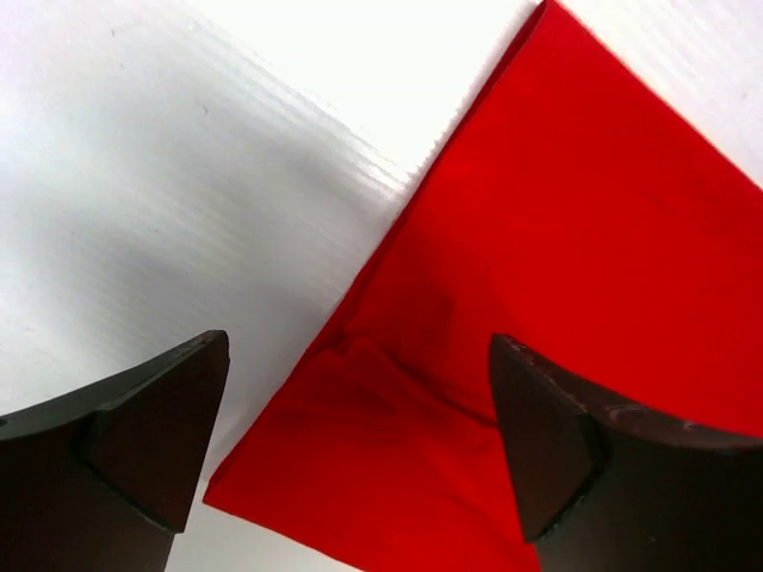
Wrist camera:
- teleop check: sideways distance from claw to the fabric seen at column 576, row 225? Tell me briefly.
- 8.3 centimeters to the right or so.
- What's the approach distance from the fingertips to the fabric? Tell me briefly.
- 5.1 centimeters more.
